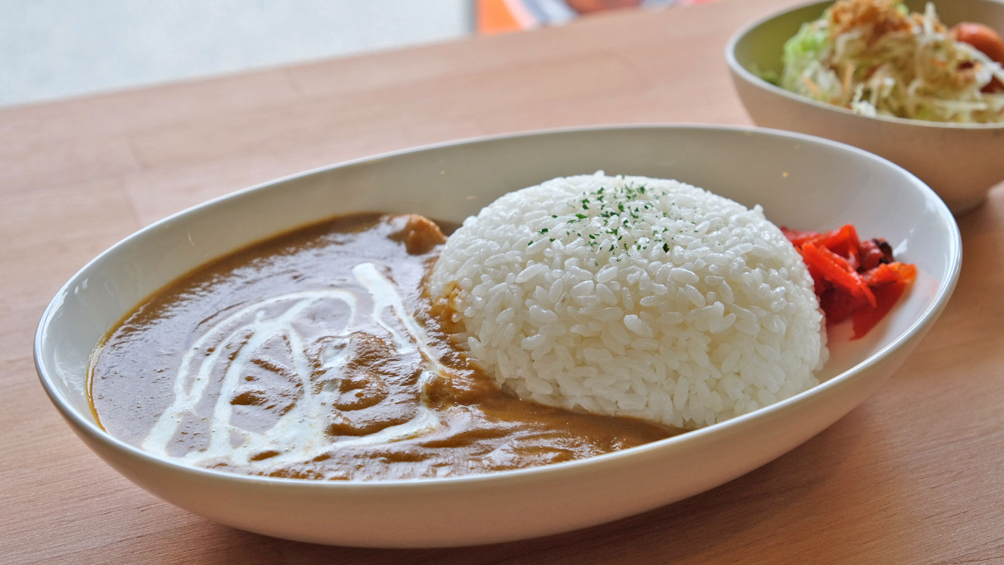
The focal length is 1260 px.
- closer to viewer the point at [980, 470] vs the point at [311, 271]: the point at [980, 470]
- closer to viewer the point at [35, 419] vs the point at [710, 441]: the point at [710, 441]
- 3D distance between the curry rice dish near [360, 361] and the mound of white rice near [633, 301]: 78 millimeters
